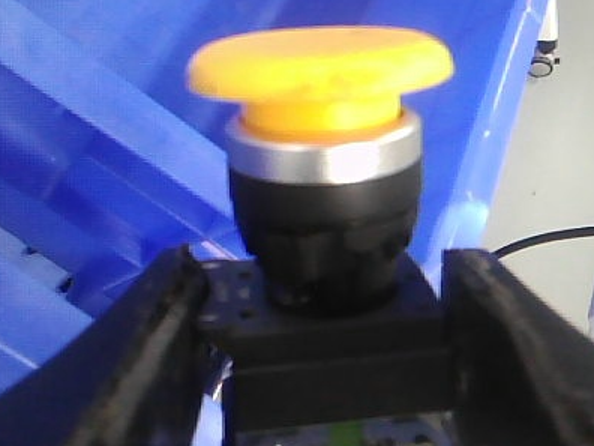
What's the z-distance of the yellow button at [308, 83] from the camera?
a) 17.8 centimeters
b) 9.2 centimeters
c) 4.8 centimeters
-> b
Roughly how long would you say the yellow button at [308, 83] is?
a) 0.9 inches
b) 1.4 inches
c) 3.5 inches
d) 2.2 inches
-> b
